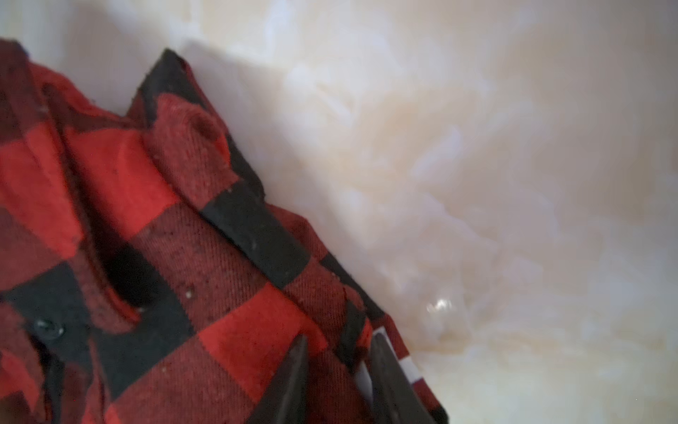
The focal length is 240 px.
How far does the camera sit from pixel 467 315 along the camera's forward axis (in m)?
0.107

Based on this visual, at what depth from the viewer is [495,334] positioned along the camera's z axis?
0.106 meters

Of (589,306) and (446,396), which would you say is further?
(446,396)

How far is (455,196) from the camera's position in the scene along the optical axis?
0.098 m

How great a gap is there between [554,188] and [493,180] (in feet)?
0.071

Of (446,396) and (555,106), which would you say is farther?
(446,396)

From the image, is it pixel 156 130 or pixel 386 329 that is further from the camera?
pixel 386 329

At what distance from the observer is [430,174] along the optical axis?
0.320ft

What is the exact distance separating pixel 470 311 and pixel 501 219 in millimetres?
40

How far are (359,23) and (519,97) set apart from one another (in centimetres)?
6.5

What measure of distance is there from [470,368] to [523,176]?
8.5cm

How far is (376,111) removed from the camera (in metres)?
0.097

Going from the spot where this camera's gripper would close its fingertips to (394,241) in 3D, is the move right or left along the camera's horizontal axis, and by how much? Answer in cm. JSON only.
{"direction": "right", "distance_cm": 2.7}

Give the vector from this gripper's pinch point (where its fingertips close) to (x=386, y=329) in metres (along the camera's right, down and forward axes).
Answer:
(0.024, -0.001, 0.014)

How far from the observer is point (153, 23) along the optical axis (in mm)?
107

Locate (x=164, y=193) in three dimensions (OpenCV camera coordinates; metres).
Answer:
(-0.057, -0.006, 0.079)

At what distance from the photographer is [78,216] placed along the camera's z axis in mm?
75

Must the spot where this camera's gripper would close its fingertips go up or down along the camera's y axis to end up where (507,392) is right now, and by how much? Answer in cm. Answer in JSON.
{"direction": "down", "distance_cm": 2.8}

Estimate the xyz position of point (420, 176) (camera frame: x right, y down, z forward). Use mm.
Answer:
(35, -14, 98)

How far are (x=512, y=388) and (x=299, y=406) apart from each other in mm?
101

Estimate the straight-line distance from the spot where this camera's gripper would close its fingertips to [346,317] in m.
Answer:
0.014

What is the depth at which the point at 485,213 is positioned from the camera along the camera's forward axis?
0.097 metres

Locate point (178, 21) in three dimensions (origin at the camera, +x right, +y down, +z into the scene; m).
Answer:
(-0.070, -0.079, 0.104)

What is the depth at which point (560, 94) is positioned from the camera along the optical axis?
0.084m

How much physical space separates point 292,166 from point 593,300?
0.443ft
